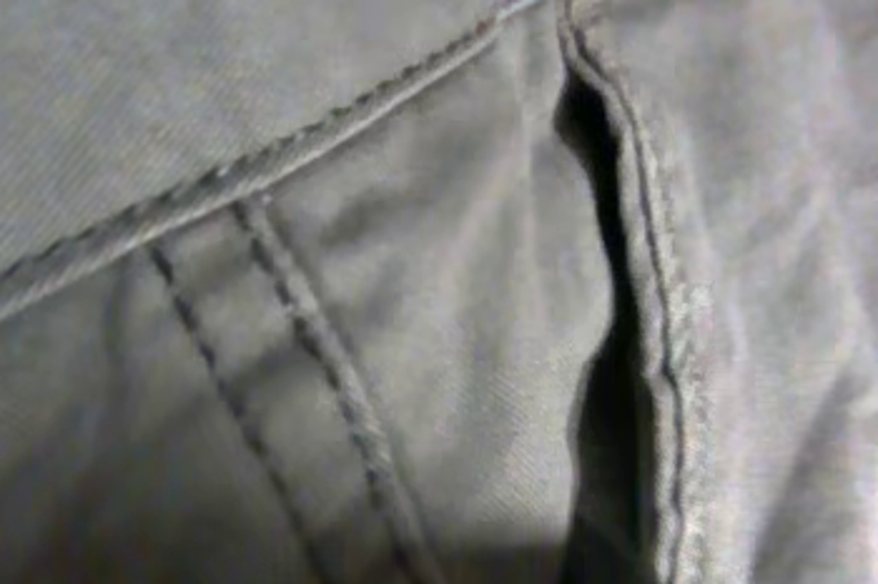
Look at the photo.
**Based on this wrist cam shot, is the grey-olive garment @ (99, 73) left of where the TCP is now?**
yes

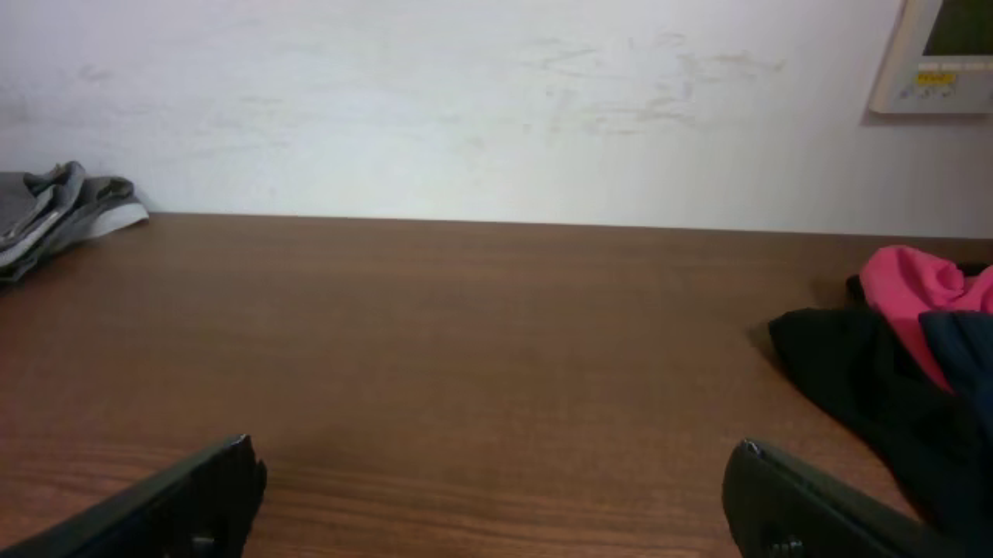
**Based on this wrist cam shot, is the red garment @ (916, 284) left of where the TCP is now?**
no

